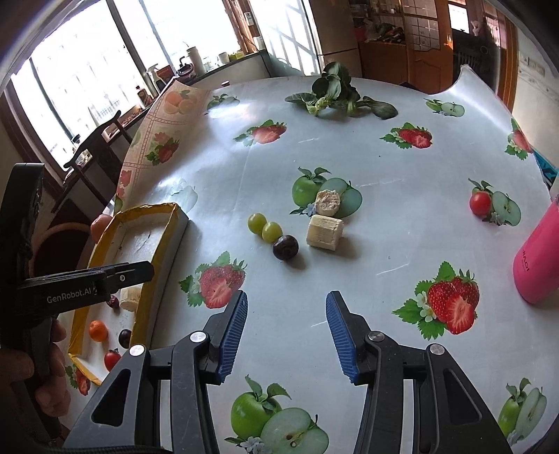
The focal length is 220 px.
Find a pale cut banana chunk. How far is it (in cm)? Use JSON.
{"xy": [325, 231], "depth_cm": 21.2}
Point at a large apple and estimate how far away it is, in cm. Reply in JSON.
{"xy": [253, 409], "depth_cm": 14.7}
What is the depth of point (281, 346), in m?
0.182
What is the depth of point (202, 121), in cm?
41.9
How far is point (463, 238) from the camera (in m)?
0.181
